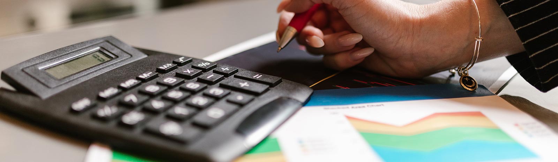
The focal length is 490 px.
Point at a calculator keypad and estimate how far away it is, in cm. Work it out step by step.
Pixel: (178, 98)
Opposite edges: (71, 110), (279, 82)
Apparent size = √((279 − 71)² + (110 − 82)²) = 210 px
Real size ≈ 9.8 cm
Distance = focal length × real size ÷ apparent size = 490 × 9.8 ÷ 210 = 22.9 cm
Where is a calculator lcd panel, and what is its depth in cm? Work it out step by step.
Pixel: (78, 64)
Opposite edges: (46, 71), (110, 56)
Apparent size = √((110 − 46)² + (71 − 56)²) = 66 px
Real size ≈ 3.6 cm
Distance = focal length × real size ÷ apparent size = 490 × 3.6 ÷ 66 = 26.7 cm
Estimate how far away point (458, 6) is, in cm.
29.9
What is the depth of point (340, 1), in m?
0.306
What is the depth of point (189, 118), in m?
0.212
